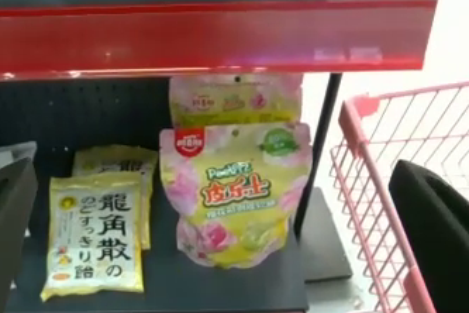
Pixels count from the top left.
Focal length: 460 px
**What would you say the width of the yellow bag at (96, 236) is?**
0.123 metres

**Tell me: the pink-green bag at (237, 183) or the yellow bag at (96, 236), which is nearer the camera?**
the pink-green bag

